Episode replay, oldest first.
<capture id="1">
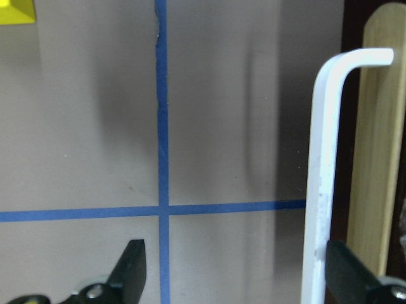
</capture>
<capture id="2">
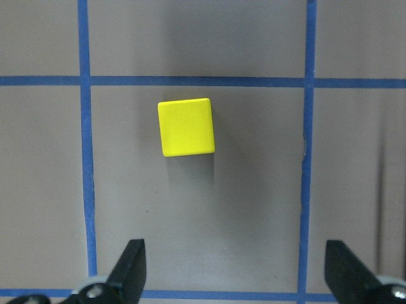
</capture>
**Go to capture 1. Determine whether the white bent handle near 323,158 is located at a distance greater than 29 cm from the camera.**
No

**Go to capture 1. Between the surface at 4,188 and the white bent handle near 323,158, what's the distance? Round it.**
About 27 cm

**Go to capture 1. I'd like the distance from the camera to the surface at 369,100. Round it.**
About 19 cm

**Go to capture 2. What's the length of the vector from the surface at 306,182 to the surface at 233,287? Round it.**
About 14 cm

